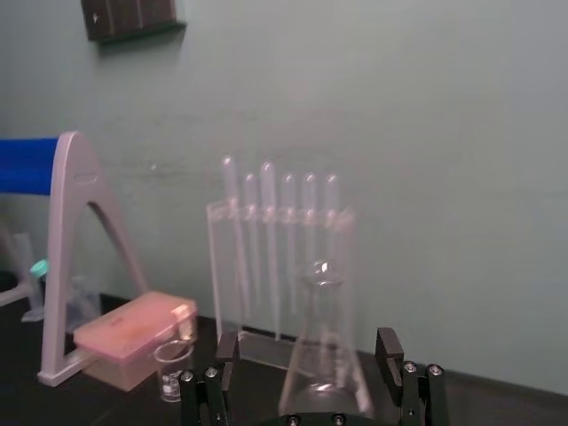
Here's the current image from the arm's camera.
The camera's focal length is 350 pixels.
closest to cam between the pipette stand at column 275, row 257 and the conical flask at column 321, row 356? conical flask
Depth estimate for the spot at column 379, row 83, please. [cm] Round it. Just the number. 58
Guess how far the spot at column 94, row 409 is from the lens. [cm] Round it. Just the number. 35
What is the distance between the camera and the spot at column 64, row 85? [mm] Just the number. 900
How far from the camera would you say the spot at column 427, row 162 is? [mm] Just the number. 579
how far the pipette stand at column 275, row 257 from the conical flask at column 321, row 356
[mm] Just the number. 120
